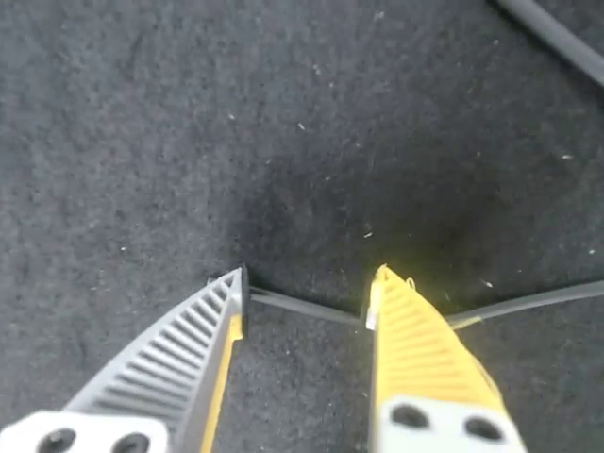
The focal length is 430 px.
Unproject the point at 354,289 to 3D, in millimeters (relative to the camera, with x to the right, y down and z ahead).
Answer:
(20, 22, 136)

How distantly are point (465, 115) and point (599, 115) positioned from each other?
0.04 m

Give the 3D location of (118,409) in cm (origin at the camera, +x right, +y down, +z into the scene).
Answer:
(-3.1, 3.4, 7.8)

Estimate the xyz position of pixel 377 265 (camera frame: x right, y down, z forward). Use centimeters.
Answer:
(2.7, 1.4, 13.2)

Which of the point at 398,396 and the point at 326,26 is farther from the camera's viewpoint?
the point at 326,26

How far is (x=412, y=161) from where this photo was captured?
4.72 inches

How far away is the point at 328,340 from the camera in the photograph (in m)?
0.14

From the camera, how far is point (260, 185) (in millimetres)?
124

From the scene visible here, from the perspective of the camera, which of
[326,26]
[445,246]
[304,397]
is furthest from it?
[304,397]

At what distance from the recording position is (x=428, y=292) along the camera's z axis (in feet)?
0.44

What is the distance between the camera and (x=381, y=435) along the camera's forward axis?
69 mm

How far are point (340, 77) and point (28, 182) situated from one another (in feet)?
0.31

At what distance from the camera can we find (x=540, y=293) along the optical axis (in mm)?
134

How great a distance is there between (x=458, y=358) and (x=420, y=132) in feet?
0.19

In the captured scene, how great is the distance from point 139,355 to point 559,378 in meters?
0.14

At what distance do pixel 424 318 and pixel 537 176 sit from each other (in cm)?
5.5

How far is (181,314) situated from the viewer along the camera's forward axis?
10.2cm

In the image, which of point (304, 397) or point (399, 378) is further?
point (304, 397)

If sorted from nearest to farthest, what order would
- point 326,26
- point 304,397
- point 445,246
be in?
point 326,26 → point 445,246 → point 304,397

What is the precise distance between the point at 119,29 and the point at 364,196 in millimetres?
79

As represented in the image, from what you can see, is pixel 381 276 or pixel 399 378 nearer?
pixel 399 378

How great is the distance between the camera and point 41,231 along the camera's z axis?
0.13 meters

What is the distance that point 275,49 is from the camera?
0.11m
